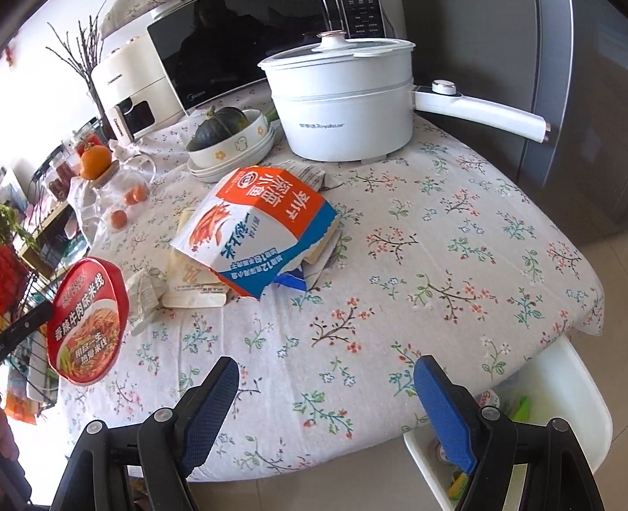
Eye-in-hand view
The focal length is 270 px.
So how much further back is point (x=371, y=371) than point (x=499, y=450), then?
A) 87 centimetres
B) 15 centimetres
C) 27 centimetres
D) 49 centimetres
=> B)
So how much further back is point (x=220, y=170) than point (x=275, y=397), then?
A) 43 centimetres
B) 21 centimetres
=> B)
Tell me how far it is between point (x=220, y=170) and point (x=275, y=397).
A) 36 centimetres
B) 21 centimetres
=> A)
